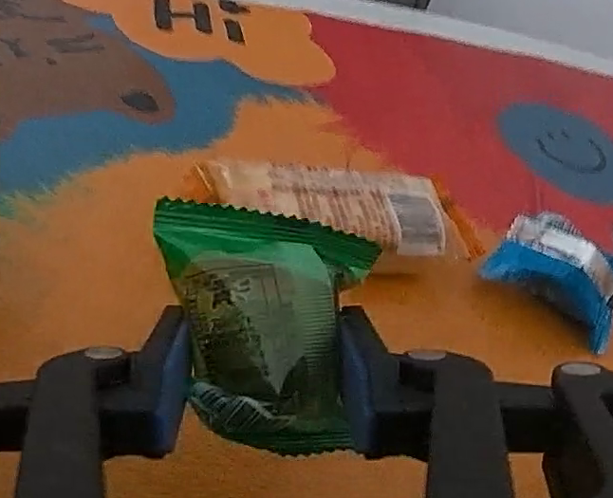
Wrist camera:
(1) At what distance from the camera does the green snack packet located at (261,327) appear (cm)?
Solution: 14.0 cm
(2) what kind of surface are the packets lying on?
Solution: a colorful surface with cartoon-like drawings
(3) Estimate how far from the lens the blue pouch located at (555,275) is. Give it in cm.
Solution: 26.2 cm
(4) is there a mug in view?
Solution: no, there's no mug
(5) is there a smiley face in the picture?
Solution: yes, there's a smiley face on a blue round shape to the right.
(6) How far away from the viewer does the spot at (212,358) sit (cm)?
Solution: 13.9 cm
